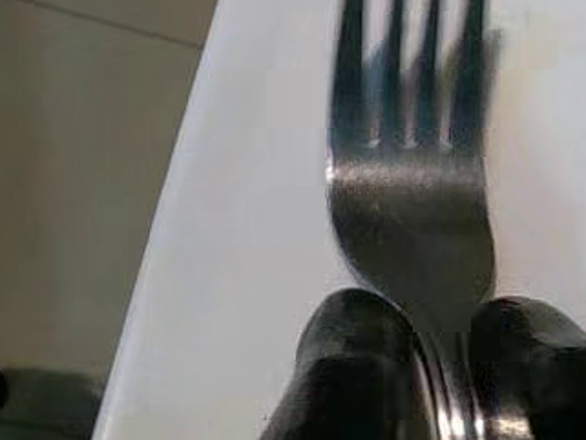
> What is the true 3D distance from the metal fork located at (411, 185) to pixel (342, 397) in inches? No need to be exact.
2
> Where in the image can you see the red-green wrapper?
not in this picture
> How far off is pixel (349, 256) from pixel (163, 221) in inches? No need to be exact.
1
